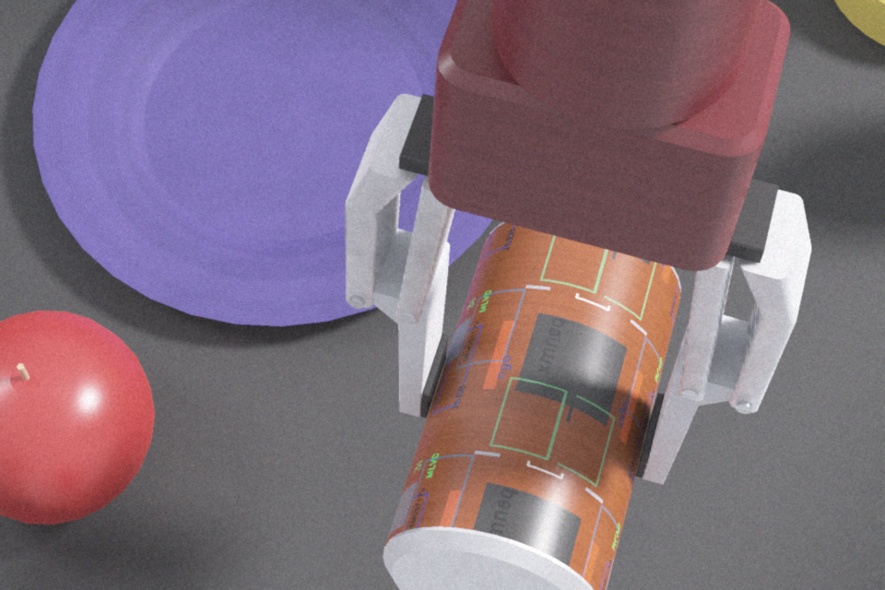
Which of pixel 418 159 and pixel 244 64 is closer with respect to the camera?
pixel 418 159

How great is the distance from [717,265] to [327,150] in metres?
0.388

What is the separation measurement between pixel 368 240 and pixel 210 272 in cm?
30.4

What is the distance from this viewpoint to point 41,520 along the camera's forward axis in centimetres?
69.7

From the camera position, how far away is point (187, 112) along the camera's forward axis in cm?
81.5

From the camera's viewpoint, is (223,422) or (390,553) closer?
(390,553)

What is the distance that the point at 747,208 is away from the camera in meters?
0.443

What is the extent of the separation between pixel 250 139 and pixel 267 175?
0.067 feet

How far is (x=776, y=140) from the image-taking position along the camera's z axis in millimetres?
814

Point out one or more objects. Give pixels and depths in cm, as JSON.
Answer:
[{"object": "can", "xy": [536, 419], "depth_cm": 52.3}]

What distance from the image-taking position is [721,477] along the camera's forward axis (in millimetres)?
742

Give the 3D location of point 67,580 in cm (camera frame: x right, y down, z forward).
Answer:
(-15.0, 11.4, 72.3)

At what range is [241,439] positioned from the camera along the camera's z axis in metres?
0.750

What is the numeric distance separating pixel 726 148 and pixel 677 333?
1.267 feet

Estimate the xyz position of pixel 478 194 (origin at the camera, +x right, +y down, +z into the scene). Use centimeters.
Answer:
(0.9, -2.4, 42.7)

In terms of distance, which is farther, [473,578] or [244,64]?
[244,64]

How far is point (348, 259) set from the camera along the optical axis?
1.600 ft

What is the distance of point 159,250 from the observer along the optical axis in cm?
77.5
